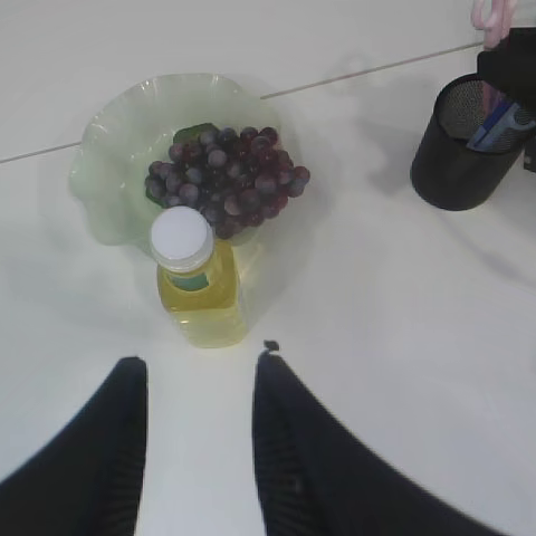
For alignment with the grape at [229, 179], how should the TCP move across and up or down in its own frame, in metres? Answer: right: 0.032, down: 0.047
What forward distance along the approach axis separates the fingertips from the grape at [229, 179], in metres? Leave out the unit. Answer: 0.405
